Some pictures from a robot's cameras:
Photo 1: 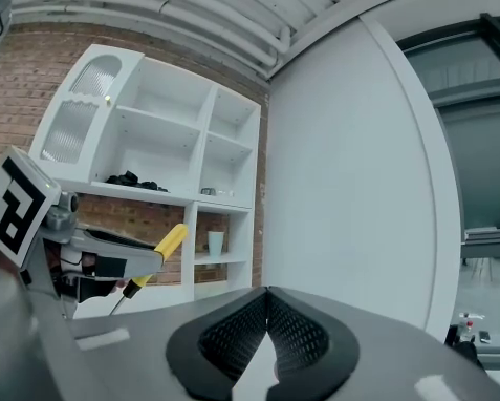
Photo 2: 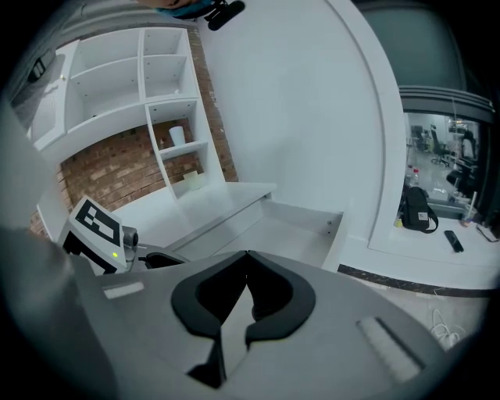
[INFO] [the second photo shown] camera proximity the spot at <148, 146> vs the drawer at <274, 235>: drawer at <274, 235>
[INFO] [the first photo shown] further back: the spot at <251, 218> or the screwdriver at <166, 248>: spot at <251, 218>
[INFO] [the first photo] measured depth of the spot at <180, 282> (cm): 84.7
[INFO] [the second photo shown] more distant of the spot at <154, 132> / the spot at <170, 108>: spot at <154, 132>
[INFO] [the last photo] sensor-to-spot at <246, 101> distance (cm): 68.0
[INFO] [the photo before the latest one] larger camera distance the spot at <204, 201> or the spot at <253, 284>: spot at <253, 284>
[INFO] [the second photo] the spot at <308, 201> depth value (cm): 70.5
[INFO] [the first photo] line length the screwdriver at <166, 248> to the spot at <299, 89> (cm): 140.4
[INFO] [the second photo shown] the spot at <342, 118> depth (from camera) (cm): 38.1
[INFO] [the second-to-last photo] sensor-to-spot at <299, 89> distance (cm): 110.4
